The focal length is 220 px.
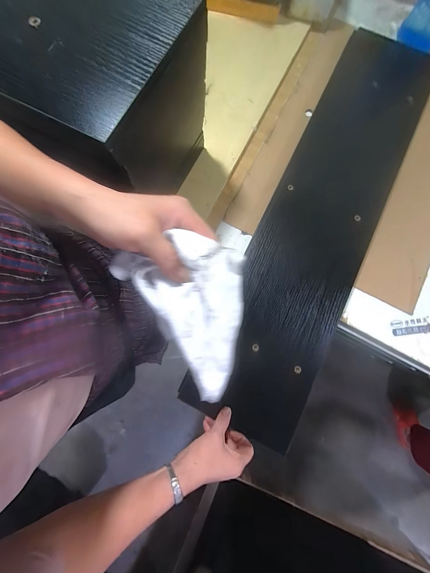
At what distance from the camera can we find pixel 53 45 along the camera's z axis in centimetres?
20.8

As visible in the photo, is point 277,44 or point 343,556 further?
point 343,556

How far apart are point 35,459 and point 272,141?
62.9 cm

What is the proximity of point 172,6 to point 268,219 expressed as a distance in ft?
1.081

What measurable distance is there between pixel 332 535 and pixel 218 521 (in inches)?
20.75

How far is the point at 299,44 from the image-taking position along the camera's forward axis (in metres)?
0.501

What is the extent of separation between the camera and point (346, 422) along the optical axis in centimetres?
131.6

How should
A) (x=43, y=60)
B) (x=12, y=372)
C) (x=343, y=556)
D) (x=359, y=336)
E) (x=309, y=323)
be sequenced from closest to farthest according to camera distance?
(x=12, y=372), (x=43, y=60), (x=309, y=323), (x=359, y=336), (x=343, y=556)

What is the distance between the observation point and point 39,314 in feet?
0.617

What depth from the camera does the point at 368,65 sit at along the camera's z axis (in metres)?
0.483

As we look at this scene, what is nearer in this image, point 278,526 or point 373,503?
point 278,526

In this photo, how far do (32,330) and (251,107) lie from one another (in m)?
0.609

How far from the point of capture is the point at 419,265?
49.1cm

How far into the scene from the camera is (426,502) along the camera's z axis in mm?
1321

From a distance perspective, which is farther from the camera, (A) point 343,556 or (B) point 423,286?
(A) point 343,556

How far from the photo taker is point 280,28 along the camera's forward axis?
0.485 m

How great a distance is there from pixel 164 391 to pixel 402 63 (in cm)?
155.5

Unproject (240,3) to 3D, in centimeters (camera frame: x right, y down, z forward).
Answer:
(6.2, -67.4, 46.2)

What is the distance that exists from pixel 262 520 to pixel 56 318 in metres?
1.539

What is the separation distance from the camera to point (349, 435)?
1.307 m

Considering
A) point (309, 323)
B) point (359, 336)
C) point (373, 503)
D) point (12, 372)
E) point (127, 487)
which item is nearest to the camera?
point (12, 372)

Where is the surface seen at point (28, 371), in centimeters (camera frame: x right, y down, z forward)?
(-14.3, 6.3, 17.0)

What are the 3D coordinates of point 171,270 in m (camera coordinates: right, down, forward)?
(-0.038, -0.017, 0.192)
